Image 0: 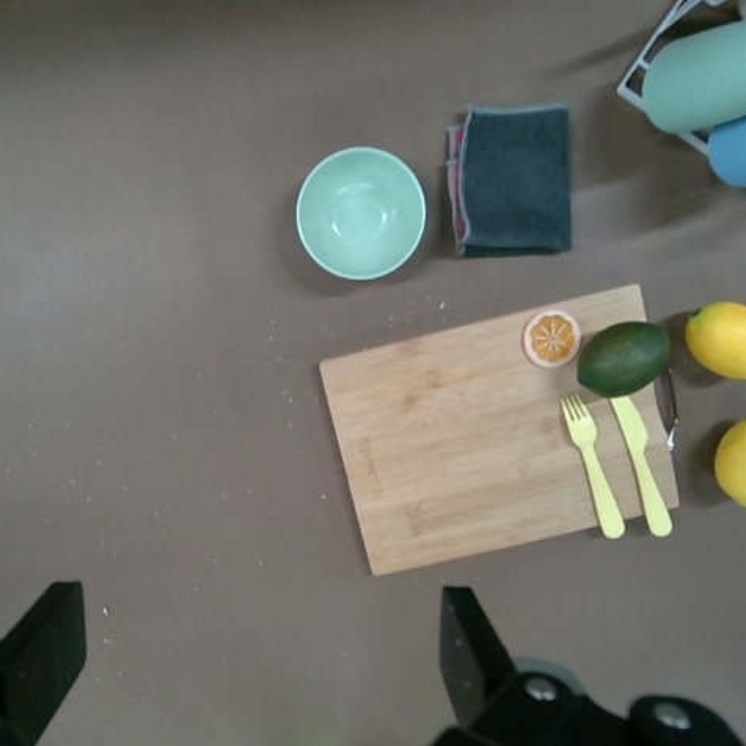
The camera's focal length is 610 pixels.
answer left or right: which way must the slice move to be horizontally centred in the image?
Left
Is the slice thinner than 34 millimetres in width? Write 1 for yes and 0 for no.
0
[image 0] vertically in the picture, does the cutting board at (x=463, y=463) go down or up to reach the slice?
Up
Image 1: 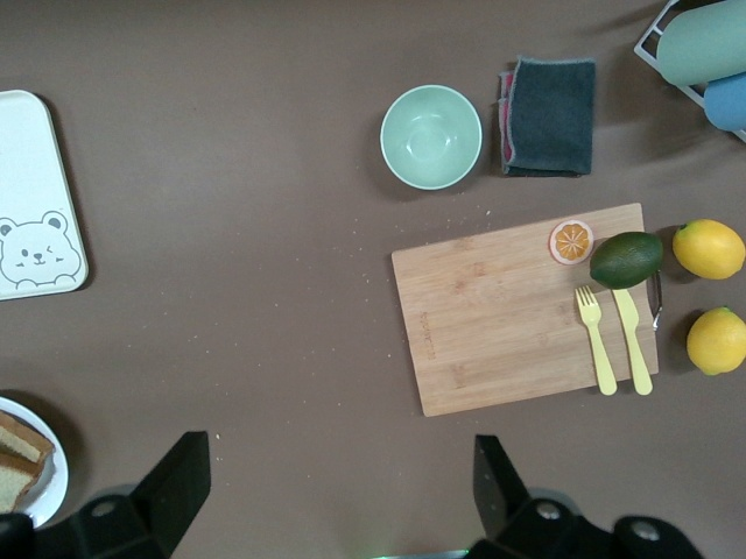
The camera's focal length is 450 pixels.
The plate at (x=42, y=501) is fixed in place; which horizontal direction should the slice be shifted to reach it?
Left
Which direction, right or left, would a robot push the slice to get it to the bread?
Left
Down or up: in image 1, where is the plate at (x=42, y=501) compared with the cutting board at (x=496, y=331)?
Down
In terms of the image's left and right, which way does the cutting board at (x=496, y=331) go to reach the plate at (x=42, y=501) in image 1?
Left
